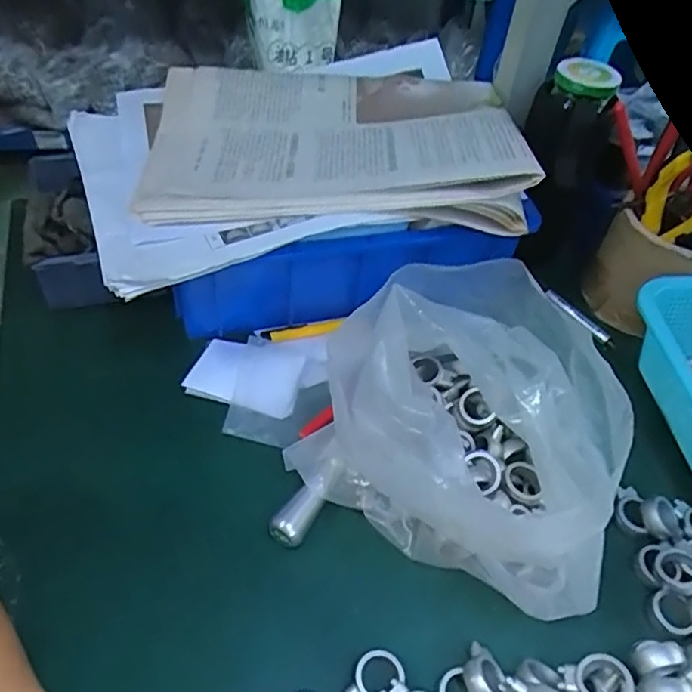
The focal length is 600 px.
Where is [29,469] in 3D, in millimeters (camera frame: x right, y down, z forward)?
(-206, 80, 390)

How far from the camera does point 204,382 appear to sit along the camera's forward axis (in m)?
0.423

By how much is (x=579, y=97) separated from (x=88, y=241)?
381mm

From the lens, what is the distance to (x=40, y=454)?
1.302 feet

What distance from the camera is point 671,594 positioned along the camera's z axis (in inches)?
13.85

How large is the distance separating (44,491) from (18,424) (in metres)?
0.059

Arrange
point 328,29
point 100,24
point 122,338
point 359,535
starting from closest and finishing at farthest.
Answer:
point 359,535 < point 122,338 < point 328,29 < point 100,24

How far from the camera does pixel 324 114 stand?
0.485 m

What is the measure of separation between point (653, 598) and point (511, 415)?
0.463 feet

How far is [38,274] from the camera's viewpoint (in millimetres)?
435

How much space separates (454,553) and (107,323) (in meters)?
0.304

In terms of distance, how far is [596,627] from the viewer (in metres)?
0.349

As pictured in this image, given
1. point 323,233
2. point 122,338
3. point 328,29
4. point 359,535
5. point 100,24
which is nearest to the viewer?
point 359,535

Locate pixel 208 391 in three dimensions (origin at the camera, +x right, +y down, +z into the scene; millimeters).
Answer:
(-97, 32, 421)

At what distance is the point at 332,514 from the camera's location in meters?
0.370

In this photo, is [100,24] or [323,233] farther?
[100,24]

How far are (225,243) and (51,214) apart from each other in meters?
0.166

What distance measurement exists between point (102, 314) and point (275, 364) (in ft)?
0.479

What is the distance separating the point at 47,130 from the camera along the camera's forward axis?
209.0 centimetres

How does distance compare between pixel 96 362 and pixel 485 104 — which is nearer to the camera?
pixel 96 362

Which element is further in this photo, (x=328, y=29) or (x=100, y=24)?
(x=100, y=24)

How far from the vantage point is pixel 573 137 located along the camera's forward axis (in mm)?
445

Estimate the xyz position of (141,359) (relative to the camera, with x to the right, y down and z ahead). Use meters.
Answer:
(-0.150, 0.010, 0.440)
